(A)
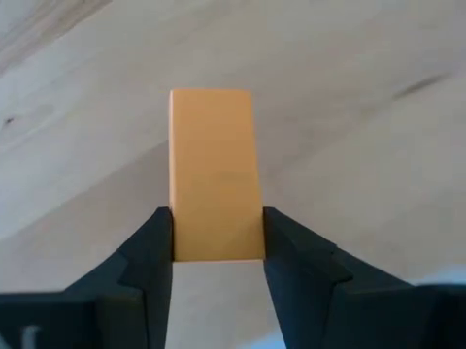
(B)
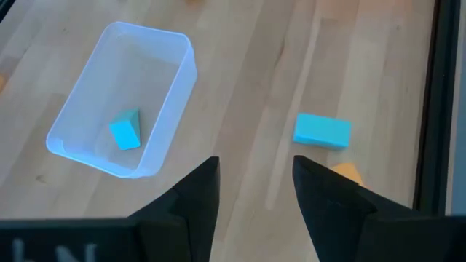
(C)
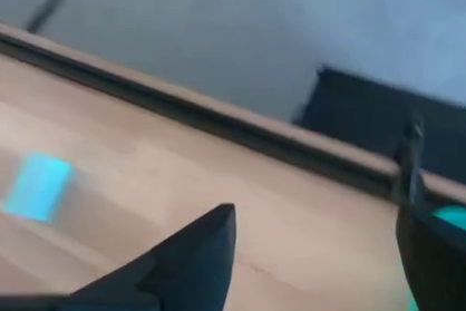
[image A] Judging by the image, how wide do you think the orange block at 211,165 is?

1.2 inches

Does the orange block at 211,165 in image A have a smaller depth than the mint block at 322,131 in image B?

Yes

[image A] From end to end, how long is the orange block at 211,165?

2.3 inches

